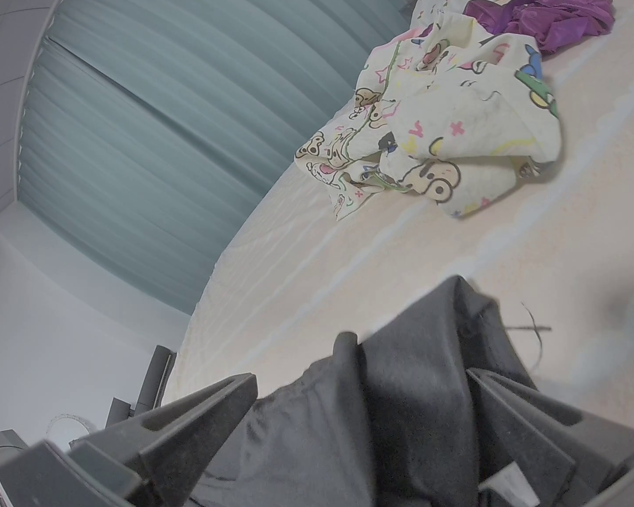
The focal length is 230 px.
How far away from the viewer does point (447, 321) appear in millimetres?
80

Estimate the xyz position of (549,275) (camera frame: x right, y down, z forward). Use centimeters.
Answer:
(10.2, 0.9, 6.9)

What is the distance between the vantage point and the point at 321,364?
0.142 metres

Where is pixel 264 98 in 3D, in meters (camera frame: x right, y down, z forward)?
(-0.331, -0.903, 1.198)

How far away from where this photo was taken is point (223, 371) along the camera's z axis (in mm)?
337

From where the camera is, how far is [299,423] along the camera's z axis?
127mm

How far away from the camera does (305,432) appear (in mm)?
119

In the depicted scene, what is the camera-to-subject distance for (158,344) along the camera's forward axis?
196.2cm

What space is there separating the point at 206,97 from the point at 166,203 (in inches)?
32.31

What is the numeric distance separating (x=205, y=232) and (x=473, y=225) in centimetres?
189.7

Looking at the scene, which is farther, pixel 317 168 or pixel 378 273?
pixel 317 168

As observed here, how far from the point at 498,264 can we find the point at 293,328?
19.0 centimetres

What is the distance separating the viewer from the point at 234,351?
340 mm

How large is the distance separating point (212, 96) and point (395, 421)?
1.631 metres

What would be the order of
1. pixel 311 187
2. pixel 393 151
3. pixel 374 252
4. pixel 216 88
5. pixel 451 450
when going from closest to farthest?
1. pixel 451 450
2. pixel 393 151
3. pixel 374 252
4. pixel 311 187
5. pixel 216 88

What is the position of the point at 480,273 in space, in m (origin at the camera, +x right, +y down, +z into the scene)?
(0.084, 0.010, 0.099)

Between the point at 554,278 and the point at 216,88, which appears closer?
the point at 554,278

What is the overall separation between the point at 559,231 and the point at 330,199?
0.292 meters

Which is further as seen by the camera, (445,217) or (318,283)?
(318,283)

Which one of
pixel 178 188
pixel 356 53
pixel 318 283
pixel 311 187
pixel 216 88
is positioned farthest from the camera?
pixel 178 188

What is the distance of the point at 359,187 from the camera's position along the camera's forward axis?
237 mm

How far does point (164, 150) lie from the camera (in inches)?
52.87

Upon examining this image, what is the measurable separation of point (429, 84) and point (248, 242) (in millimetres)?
700
